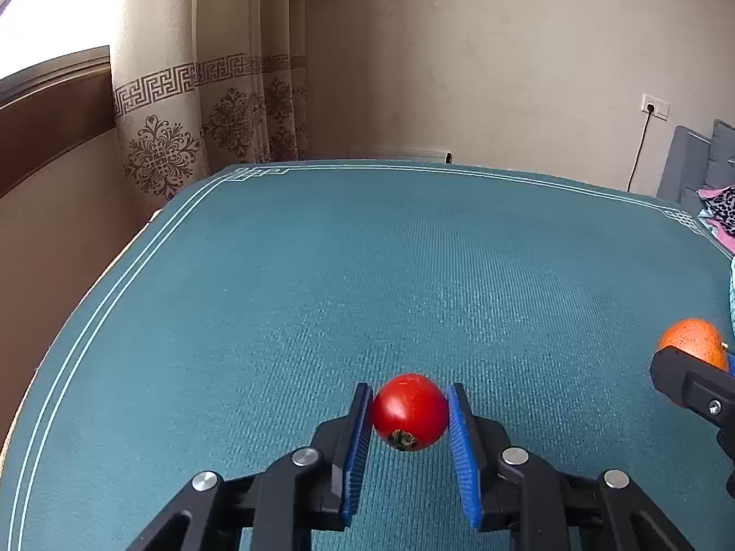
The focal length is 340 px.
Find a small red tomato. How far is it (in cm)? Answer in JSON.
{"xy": [409, 411], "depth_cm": 11.2}
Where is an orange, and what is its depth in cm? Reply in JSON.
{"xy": [691, 337], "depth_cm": 10.1}
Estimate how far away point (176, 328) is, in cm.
18.6
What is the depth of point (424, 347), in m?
0.194
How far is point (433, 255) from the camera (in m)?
0.260
